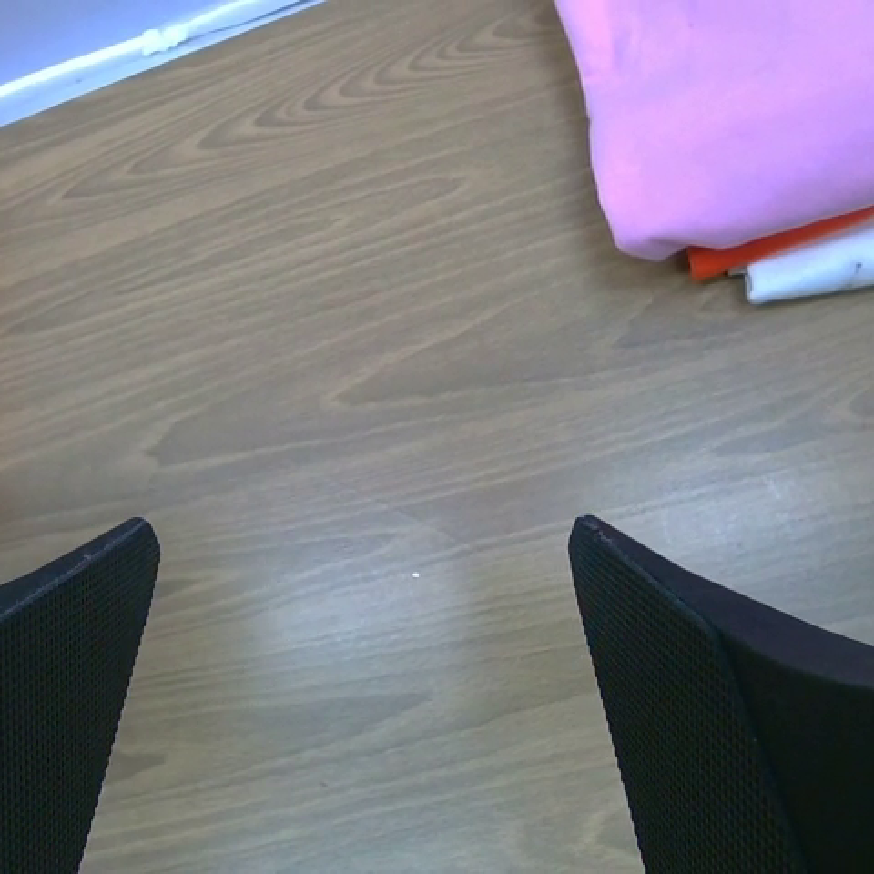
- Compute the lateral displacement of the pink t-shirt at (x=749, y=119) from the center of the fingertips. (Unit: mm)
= 141 to the right
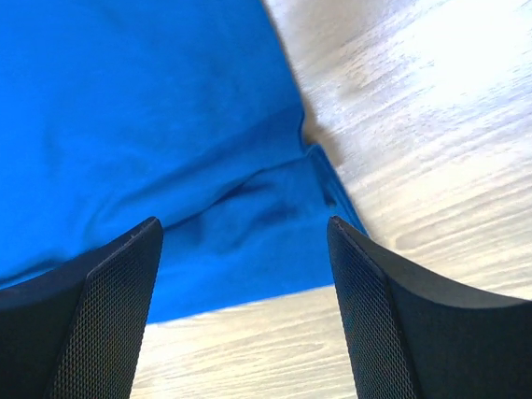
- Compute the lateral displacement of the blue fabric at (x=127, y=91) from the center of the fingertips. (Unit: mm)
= 69 to the left
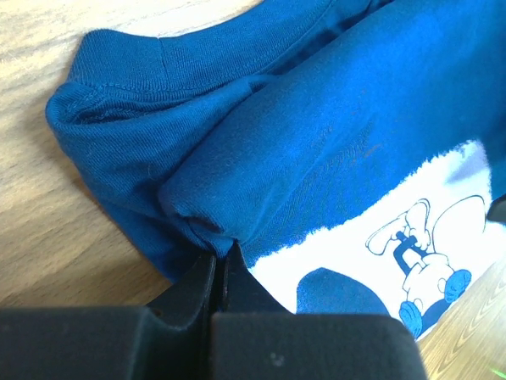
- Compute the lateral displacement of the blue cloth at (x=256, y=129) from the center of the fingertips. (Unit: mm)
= 14 to the right
